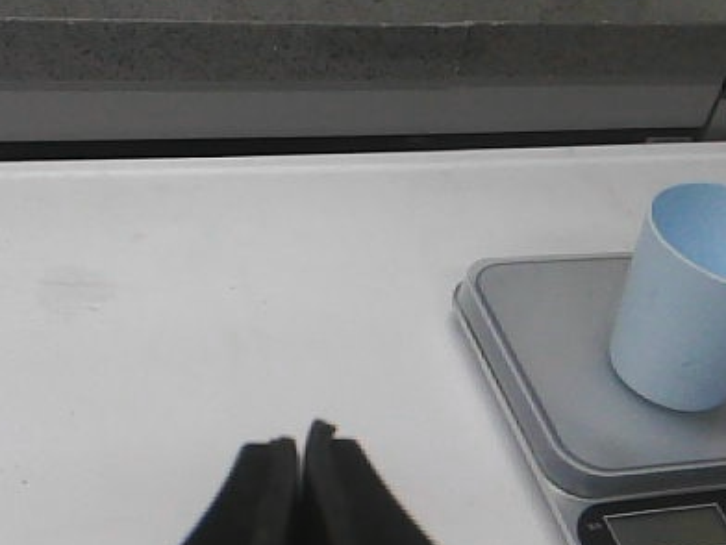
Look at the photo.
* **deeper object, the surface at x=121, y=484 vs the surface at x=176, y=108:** the surface at x=176, y=108
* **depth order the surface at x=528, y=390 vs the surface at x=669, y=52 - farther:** the surface at x=669, y=52
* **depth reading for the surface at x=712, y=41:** 24.1 inches
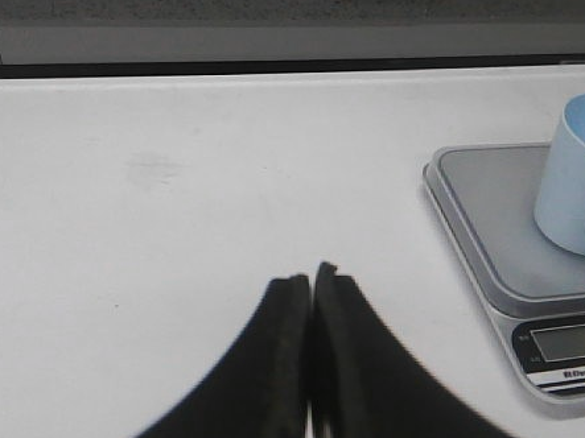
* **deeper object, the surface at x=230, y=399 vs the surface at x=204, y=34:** the surface at x=204, y=34
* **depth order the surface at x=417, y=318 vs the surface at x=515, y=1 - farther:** the surface at x=515, y=1
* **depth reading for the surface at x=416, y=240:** 17.8 inches
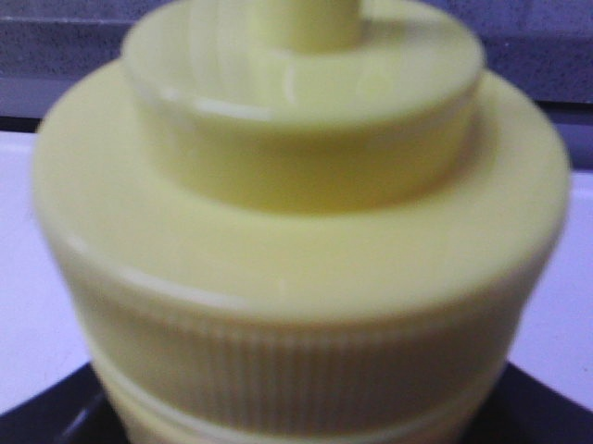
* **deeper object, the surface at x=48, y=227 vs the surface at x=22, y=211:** the surface at x=22, y=211
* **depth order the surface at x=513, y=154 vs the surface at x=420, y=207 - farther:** the surface at x=513, y=154
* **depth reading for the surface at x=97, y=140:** 2.9 inches
